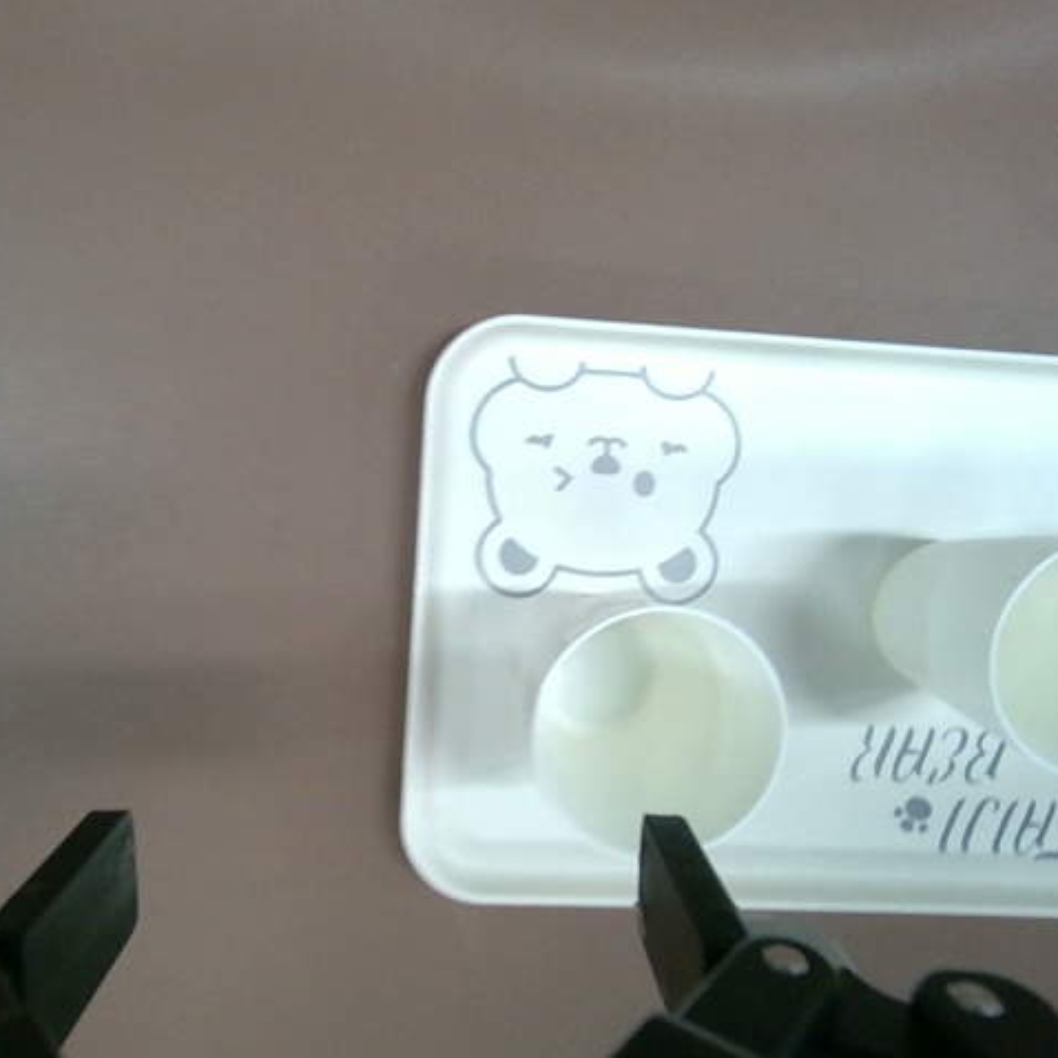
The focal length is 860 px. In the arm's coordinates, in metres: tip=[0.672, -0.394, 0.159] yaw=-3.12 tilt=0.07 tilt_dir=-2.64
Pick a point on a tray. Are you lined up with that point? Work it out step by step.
Tray: pixel (457, 660)
Where the gripper would land: (386, 676)
Offset right in the image ≈ 0.027 m
Offset up in the image ≈ 0.006 m
Image right, in the arm's axes = (cos(yaw), sin(yaw)) = (cos(-3.12), sin(-3.12)) = (-1.000, -0.022)
Image up, in the arm's axes = (-sin(yaw), cos(yaw)) = (0.022, -1.000)
Move = offset right × image right + offset up × image up = 0.027 × (-1.000, -0.022) + 0.006 × (0.022, -1.000) = (-0.027, -0.007) m
Goal = tip + move = (0.672, -0.394) + (-0.027, -0.007) = (0.645, -0.401) m
Length of the move = √((-0.027)² + (-0.007)²) = 0.028 m
Lined up (within 0.02 m)? 0.028 ≥ 0.02, so no
